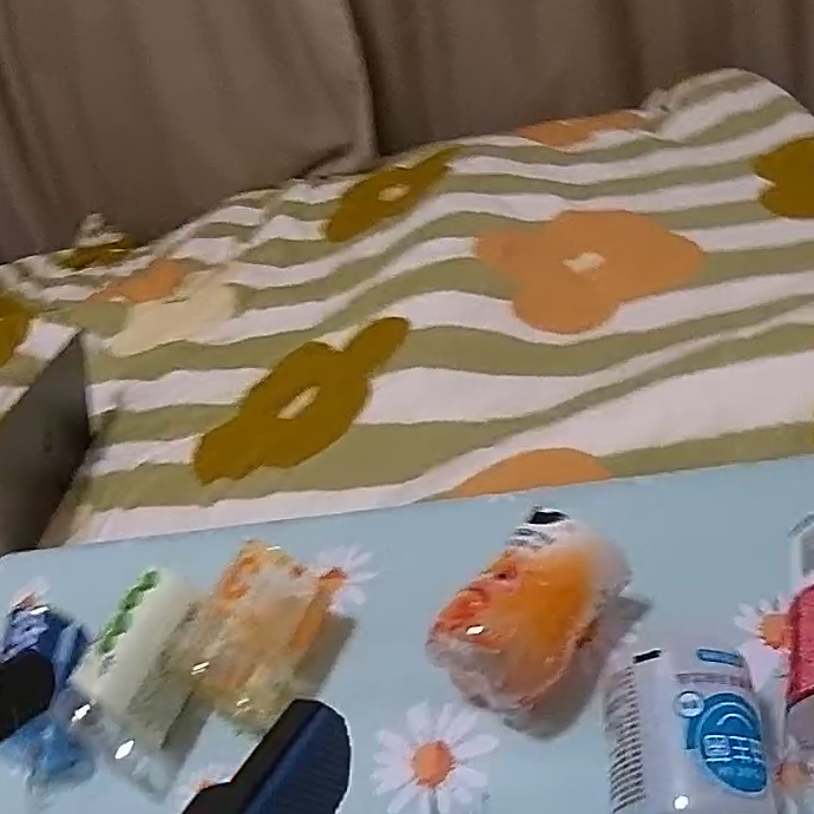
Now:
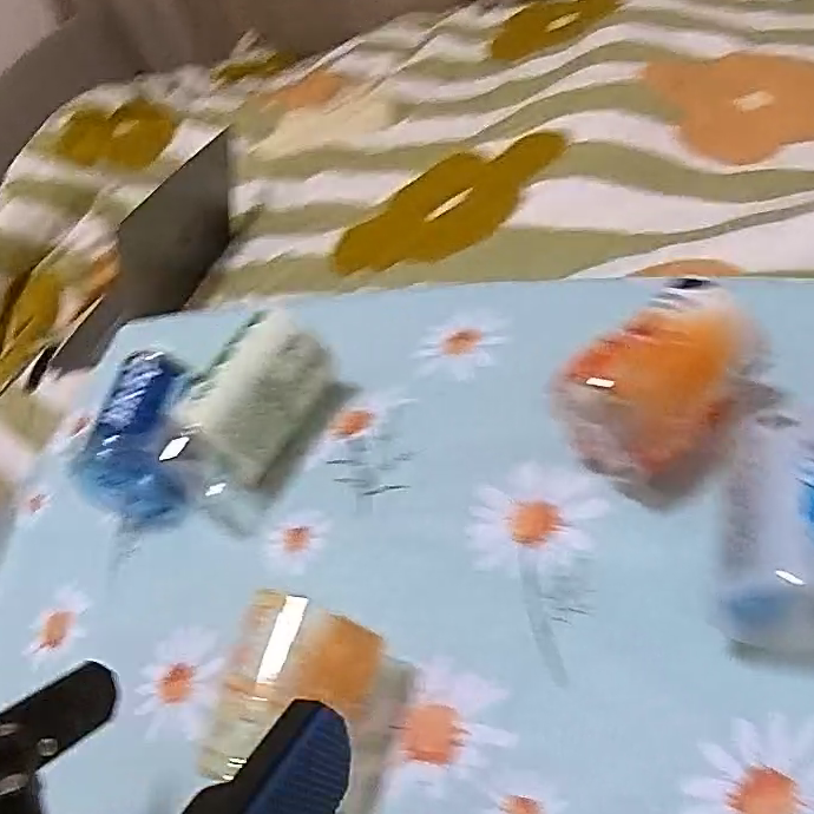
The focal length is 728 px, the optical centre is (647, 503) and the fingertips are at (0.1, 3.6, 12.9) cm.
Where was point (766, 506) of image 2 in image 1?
[649, 739]
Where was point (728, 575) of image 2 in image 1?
[623, 800]
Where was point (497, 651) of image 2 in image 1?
out of view
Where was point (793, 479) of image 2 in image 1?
[672, 713]
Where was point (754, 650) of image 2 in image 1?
out of view
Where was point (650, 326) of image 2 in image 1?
[512, 568]
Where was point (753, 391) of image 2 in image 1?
[618, 607]
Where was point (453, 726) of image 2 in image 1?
out of view
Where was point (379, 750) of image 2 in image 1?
out of view
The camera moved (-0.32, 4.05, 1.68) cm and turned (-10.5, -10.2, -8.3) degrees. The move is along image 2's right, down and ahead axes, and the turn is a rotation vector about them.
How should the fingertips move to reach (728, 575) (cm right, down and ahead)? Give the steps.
Match in image 1: (623, 800)
Lens distortion: too large to triangulate
Estimated depth ≈ 24.9 cm
Right of the camera = (x - centre x) · depth / focal length = (728 - 647) · 24.9 / 728 = 2.8 cm
Down from the camera = (y - centre y) · depth / focal length = (575 - 503) · 24.9 / 728 = 2.5 cm
Offset = (right, down, depth) - fingertips = (2.8, 2.5, 24.9) - (0.1, 3.6, 12.9) = (2.7, -1.1, 12.0) cm
Between the fingers? no
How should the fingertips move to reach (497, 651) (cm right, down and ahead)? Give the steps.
Match in image 1: out of view, so can't triangulate
Estimated depth ≈ 29.6 cm
Right of the camera ≈ -6.3 cm
Down from the camera ≈ 6.2 cm
Offset = (right, down, depth) - fingertips = (-6.3, 6.2, 29.6) - (0.1, 3.6, 12.9) = (-6.4, 2.6, 16.7) cm
Between the fingers? no
